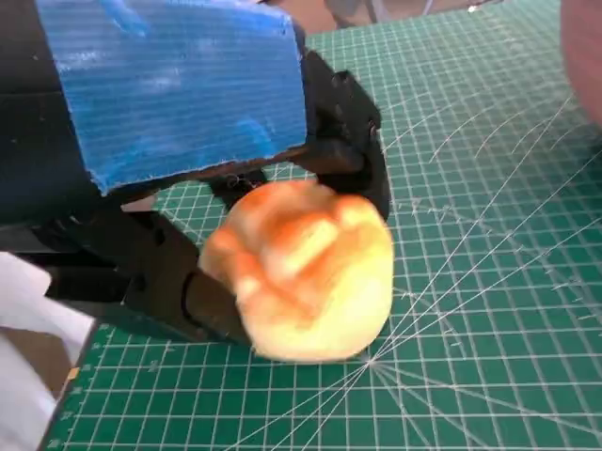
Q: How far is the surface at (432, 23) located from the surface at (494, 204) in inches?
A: ~9.8 in
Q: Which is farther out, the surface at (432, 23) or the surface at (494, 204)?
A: the surface at (432, 23)
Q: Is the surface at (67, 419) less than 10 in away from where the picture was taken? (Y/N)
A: Y
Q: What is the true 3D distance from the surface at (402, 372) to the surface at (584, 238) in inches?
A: ~4.0 in
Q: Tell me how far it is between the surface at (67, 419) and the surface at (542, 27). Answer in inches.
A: ~16.2 in
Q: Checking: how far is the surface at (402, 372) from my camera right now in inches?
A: ~5.3 in
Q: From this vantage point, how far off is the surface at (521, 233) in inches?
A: ~6.6 in
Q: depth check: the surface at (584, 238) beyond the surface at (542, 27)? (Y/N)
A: N
